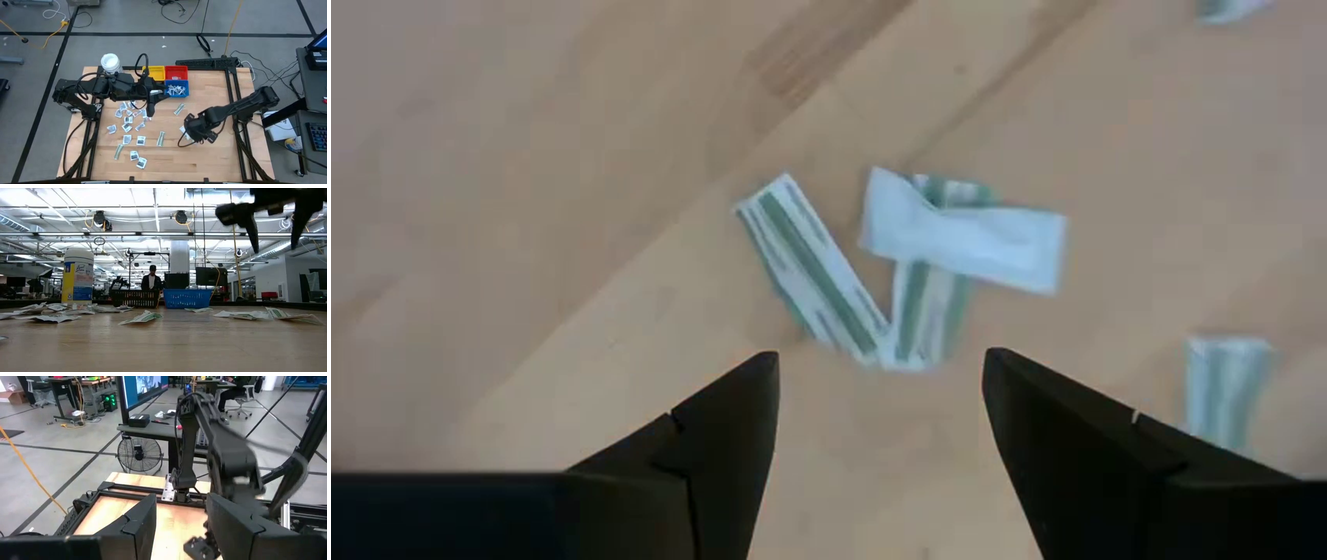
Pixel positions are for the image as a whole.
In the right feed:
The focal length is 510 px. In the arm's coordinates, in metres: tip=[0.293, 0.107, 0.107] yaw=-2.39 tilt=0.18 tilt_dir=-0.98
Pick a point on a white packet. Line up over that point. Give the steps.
White packet: pixel (963, 248)
Spot straight below the gripper: (848, 281)
Gap right in the picture ~ 0.046 m
Gap up in the picture ~ 0.014 m
Picture right, in the arm's axes = (cos(yaw), sin(yaw)) = (cos(-2.39), sin(-2.39)) = (-0.731, -0.683)
Picture up, in the arm's axes = (-sin(yaw), cos(yaw)) = (0.683, -0.731)
Move = gap right * picture right + gap up * picture up = 0.046 * (-0.731, -0.683) + 0.014 * (0.683, -0.731) = (-0.024, -0.042) m
New position = tip + move = (0.293, 0.107) + (-0.024, -0.042) = (0.269, 0.065) m
Length of the move = sqrt((-0.024)**2 + (-0.042)**2) = 0.048 m
Already lined up (within 0.02 m)? 0.048 >= 0.02, so no
